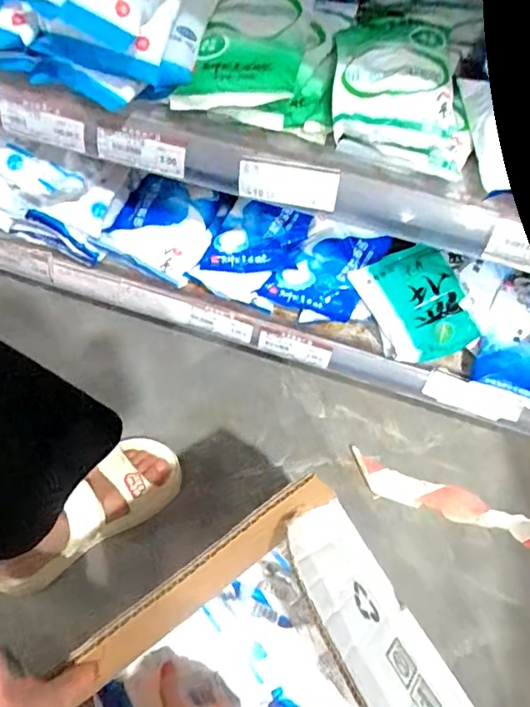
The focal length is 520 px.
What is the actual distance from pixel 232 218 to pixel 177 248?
78 millimetres

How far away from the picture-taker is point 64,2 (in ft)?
1.30

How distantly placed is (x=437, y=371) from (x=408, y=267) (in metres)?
0.13

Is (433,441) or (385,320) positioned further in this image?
(433,441)

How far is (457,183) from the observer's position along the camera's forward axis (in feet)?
1.51

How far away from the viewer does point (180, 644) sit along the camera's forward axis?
490mm

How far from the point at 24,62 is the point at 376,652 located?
58.2 cm

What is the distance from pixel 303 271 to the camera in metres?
0.61

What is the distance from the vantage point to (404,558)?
2.131ft

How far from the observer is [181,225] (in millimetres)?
639

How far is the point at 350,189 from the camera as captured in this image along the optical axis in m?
0.48

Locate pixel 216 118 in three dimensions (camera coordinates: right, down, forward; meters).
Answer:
(-0.044, -0.214, 0.470)

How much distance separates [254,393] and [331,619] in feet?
1.25

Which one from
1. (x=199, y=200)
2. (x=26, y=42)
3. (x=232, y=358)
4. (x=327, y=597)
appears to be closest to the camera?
(x=327, y=597)

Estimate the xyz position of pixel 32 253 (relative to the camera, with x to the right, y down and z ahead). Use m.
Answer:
(-0.300, -0.129, 0.664)

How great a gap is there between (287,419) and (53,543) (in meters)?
0.32

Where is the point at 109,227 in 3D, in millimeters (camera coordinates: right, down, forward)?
(-196, -159, 650)

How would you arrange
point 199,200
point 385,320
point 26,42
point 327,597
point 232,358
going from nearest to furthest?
point 327,597 → point 26,42 → point 385,320 → point 199,200 → point 232,358

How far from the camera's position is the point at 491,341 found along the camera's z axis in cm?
59.0

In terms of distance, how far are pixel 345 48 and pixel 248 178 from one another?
5.50 inches

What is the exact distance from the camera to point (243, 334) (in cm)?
65.0

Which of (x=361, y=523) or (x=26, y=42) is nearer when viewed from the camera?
(x=26, y=42)

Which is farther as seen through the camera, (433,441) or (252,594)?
(433,441)
